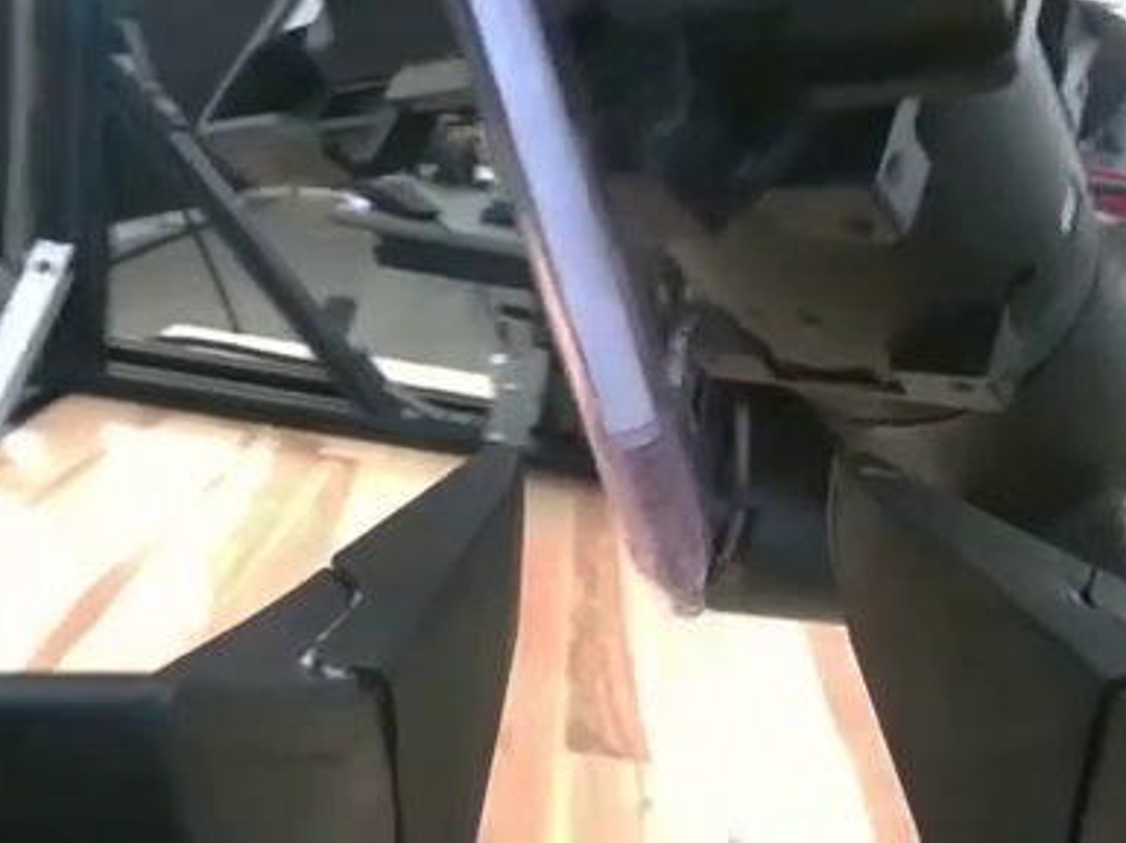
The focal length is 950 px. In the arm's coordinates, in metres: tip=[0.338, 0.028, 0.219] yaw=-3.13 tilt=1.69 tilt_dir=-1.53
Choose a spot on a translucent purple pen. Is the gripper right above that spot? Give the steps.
Translucent purple pen: at (542, 200)
Going straight down, the gripper lands at: (683, 484)
Offset right in the image ≈ -0.022 m
Offset up in the image ≈ -0.012 m (as if seen from straight overhead; perspective puts the point's pixel above the landing spot)
Image right, in the arm's axes = (cos(yaw), sin(yaw)) = (cos(-3.13), sin(-3.13)) = (-1.000, -0.012)
Image up, in the arm's axes = (-sin(yaw), cos(yaw)) = (0.012, -1.000)
Move = offset right × image right + offset up × image up = -0.022 × (-1.000, -0.012) + (-0.012) × (0.012, -1.000) = (0.022, 0.012) m
Goal = tip + move = (0.338, 0.028) + (0.022, 0.012) = (0.360, 0.040) m
Distance to move = √(0.022² + 0.012²) = 0.025 m
Lined up (within 0.02 m)? 0.025 ≥ 0.02, so no
